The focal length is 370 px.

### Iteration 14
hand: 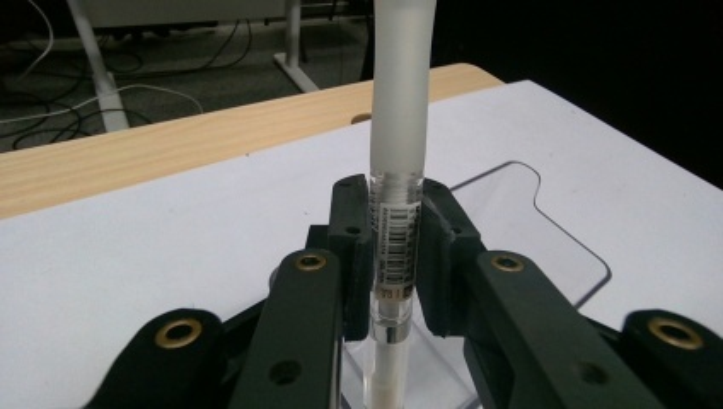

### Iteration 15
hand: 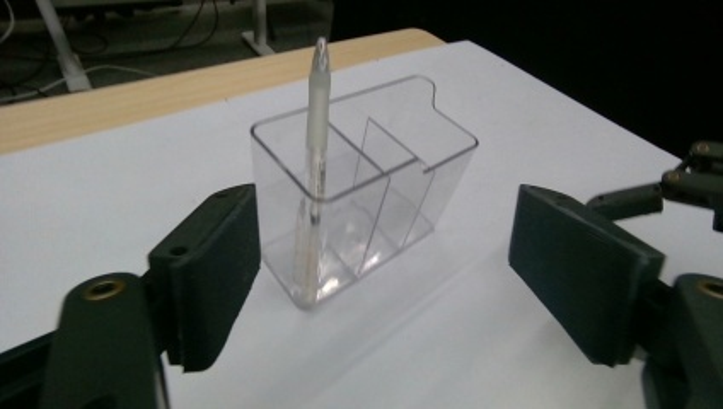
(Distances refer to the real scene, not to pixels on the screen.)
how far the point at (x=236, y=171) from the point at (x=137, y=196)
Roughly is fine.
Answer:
7 cm
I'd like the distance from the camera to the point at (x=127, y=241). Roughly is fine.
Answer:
24 cm
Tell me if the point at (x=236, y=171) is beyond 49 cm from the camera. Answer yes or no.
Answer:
No
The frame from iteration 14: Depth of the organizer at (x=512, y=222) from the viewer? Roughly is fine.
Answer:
18 cm
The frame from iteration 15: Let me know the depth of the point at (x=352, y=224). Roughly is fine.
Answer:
19 cm
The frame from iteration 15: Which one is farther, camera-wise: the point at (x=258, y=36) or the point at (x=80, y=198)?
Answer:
The point at (x=258, y=36)
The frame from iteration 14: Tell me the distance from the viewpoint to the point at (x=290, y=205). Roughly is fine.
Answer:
27 cm
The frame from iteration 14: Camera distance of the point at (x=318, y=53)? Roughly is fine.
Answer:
194 cm
